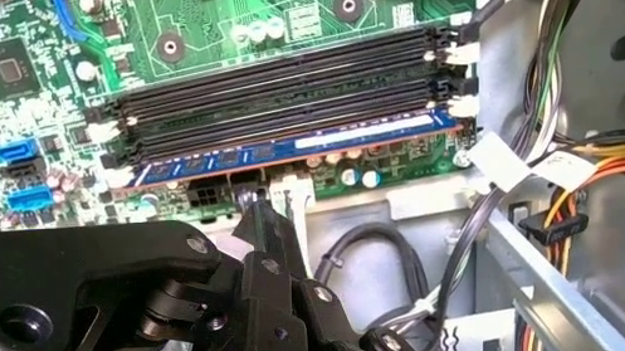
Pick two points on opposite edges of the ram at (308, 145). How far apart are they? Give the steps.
Real size: about 13.2 cm
Edges: (133, 178), (453, 118)
Apparent size = sqrt((453 - 133)^2 + (178 - 118)^2) = 326 px
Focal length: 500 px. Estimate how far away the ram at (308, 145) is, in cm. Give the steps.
Distance from the camera = focal length * real size / apparent size = 500 * 13.2 / 326 = 20.2 cm
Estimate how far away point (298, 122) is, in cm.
21.7
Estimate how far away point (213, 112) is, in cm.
21.7
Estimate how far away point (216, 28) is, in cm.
20.5
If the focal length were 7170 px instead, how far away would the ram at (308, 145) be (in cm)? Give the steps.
Distance from the camera = focal length * real size / apparent size = 7170 * 13.2 / 326 = 290.3 cm
